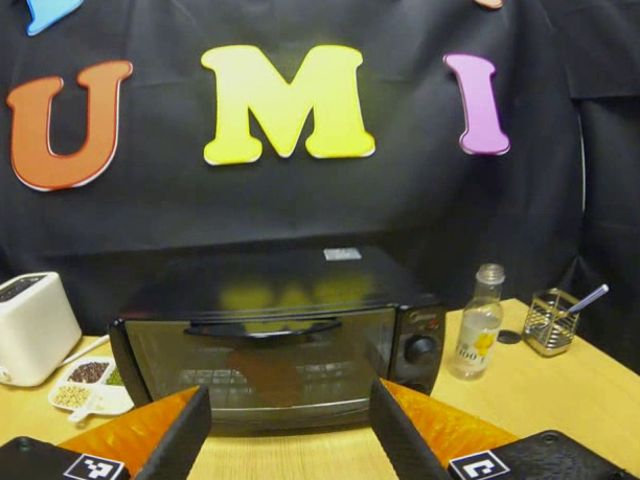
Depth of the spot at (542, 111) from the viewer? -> It's about 693 mm away.
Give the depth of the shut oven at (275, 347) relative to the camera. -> It's 284 mm away.
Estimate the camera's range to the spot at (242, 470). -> About 263 mm.
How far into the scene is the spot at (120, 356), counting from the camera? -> 269 mm.
